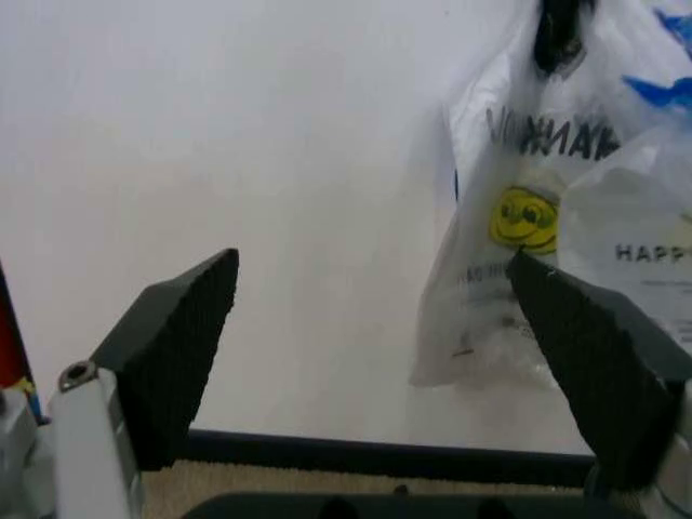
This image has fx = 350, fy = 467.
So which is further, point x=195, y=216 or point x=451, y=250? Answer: Point x=195, y=216 is farther.
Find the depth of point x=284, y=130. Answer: The camera is 46.9 cm from point x=284, y=130.
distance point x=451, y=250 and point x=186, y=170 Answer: About 36.4 cm.
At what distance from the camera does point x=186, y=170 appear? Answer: Looks like 48.7 cm.
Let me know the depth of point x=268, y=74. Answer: I'd say 45.0 cm.
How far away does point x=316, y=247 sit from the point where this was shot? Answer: Estimated at 51.1 cm.
